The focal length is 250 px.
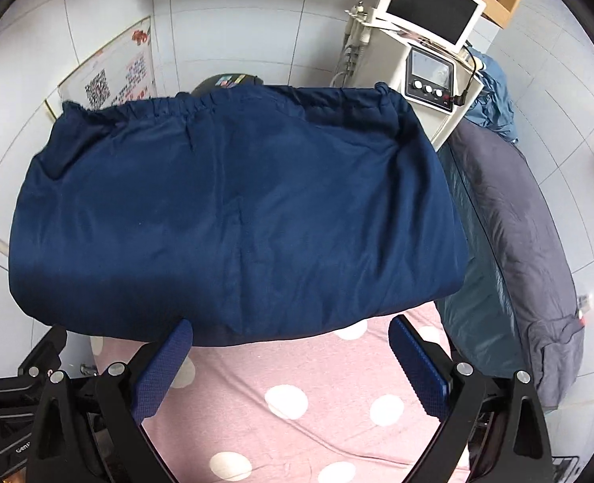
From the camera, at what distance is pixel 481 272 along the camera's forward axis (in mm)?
761

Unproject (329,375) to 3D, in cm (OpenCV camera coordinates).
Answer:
(6.1, 24.1, 38.8)

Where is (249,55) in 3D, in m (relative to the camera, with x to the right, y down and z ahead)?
(-0.204, -0.839, 0.841)

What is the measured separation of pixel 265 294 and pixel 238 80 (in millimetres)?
1007

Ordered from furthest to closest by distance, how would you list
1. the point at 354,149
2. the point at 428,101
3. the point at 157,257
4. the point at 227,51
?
the point at 227,51 → the point at 428,101 → the point at 354,149 → the point at 157,257

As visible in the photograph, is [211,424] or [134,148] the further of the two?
[211,424]

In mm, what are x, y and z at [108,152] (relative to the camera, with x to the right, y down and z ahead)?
(-228, -111, 214)

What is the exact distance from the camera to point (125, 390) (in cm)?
5.3

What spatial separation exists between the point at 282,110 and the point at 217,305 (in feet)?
0.732

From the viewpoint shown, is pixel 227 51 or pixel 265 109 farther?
pixel 227 51

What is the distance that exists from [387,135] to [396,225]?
122 mm

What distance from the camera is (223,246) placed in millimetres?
203

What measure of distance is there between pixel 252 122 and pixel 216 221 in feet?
0.399

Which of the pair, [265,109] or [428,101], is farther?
[428,101]

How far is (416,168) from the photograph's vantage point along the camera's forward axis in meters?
0.238

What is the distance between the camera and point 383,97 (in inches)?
9.07

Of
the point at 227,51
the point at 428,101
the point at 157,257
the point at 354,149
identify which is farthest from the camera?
the point at 227,51

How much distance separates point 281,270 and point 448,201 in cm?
19.7

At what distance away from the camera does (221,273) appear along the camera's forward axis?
200mm

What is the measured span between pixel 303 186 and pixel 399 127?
15.2cm

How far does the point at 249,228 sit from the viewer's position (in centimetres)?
21.0

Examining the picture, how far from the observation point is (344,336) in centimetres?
42.4

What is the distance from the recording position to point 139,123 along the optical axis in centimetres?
22.9
